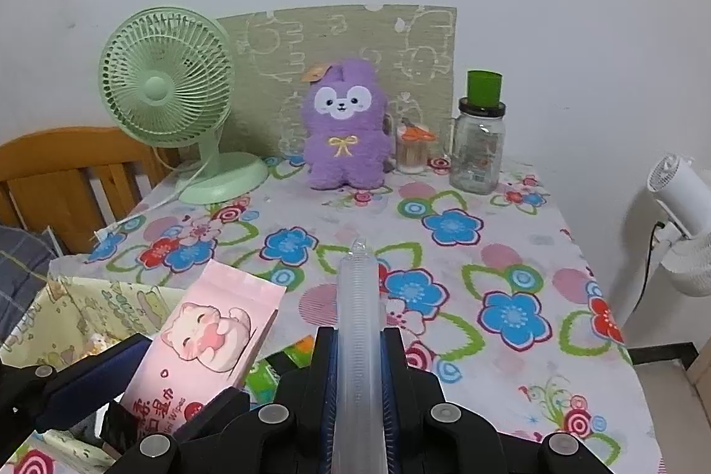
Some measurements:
If the robot picked up the green desk fan, it would carry it to the purple plush toy by moving it to the right in the frame.
Since the green cap located at (483,90) won't move, the purple plush toy must go to the right in the image to meet it.
